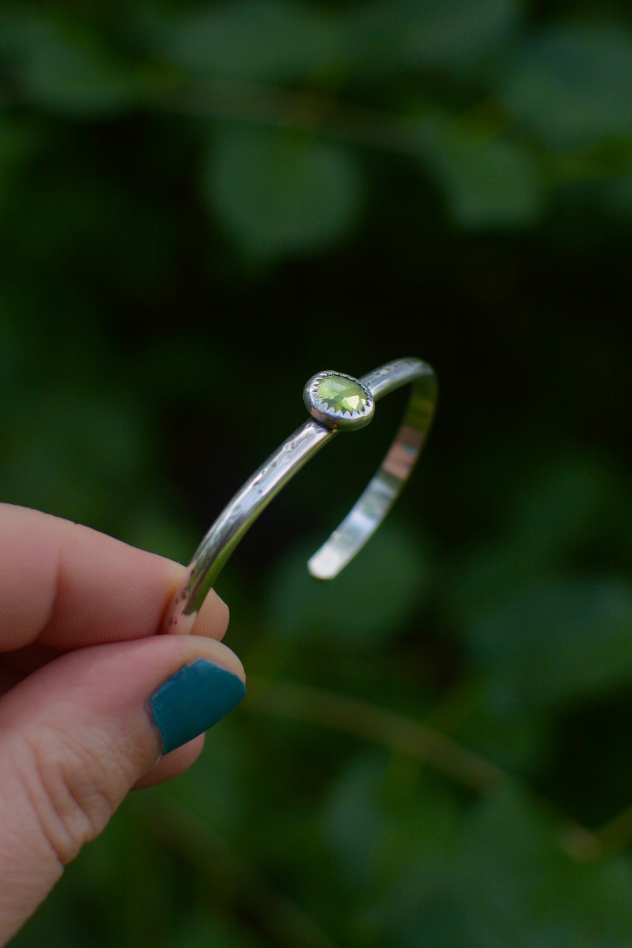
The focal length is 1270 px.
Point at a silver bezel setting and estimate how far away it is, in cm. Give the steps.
Position in the image: (334, 413)
Edges: (303, 391), (372, 419)
Apparent size = √((372 - 303)² + (419 - 391)²) = 74 px
Physical size ≈ 1.0 cm
Distance = focal length × physical size / apparent size = 1270 × 1.0 / 74 = 17.2 cm
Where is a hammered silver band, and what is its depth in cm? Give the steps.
Position in the image: (296, 461)
Edges: (163, 625), (434, 375)
Apparent size = √((434 - 163)² + (625 - 375)²) = 369 px
Physical size ≈ 5.1 cm
Distance = focal length × physical size / apparent size = 1270 × 5.1 / 369 = 17.6 cm
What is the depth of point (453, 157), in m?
0.205
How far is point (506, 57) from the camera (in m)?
0.215
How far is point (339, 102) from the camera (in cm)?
21.1
